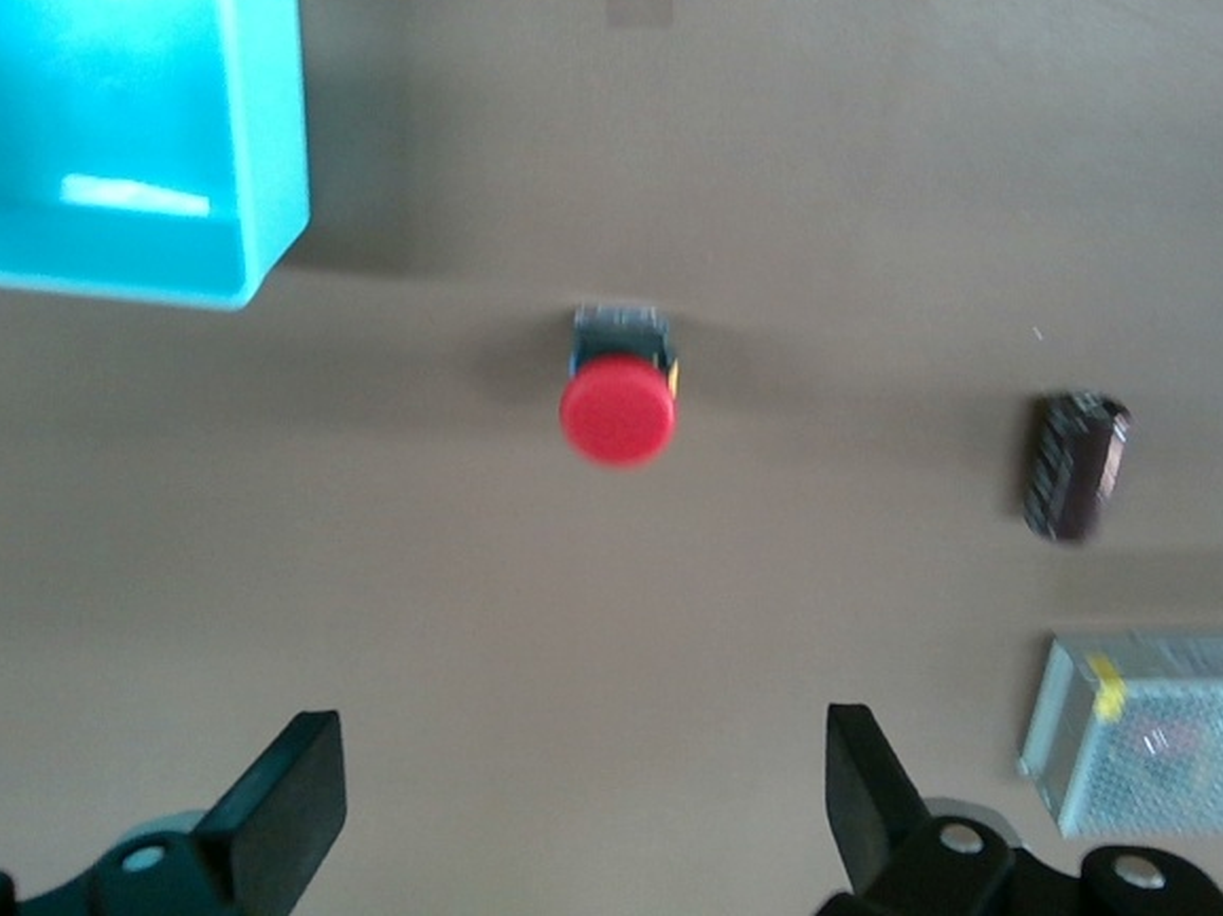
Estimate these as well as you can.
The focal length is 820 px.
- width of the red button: 0.038 m
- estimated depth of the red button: 0.280 m
